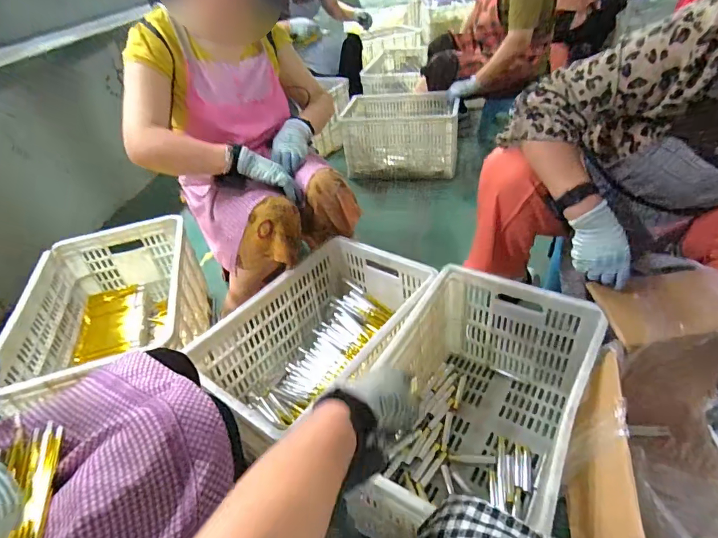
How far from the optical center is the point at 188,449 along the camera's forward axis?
45.1cm

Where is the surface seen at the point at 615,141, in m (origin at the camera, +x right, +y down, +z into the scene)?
(0.437, -0.218, 0.724)

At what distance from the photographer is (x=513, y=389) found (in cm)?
89.1

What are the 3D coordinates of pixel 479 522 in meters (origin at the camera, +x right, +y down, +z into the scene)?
(0.113, 0.237, 0.397)

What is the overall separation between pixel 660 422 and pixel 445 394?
392 millimetres

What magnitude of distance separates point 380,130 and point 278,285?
845 mm

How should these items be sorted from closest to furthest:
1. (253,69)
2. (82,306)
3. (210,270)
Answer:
(253,69)
(82,306)
(210,270)

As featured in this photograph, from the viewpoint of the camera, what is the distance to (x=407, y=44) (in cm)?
209.3

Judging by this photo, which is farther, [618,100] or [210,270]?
[210,270]

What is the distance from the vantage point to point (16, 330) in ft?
2.790

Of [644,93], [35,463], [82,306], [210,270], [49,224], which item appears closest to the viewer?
[35,463]

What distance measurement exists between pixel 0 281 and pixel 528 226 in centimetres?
171.6

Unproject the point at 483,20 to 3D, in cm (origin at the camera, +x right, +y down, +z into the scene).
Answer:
(42.3, -84.8, 144.5)

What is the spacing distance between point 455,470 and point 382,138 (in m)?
1.121

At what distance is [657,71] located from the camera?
587 millimetres

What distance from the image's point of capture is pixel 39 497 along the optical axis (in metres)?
0.436

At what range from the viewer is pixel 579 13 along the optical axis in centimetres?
180.6

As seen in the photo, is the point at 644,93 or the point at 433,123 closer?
the point at 644,93

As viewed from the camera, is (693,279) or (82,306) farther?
(82,306)

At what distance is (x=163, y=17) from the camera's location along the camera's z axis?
846mm

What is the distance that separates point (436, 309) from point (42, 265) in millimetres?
915

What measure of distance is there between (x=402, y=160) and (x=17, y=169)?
130.4 centimetres

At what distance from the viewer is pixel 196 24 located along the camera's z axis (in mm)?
830
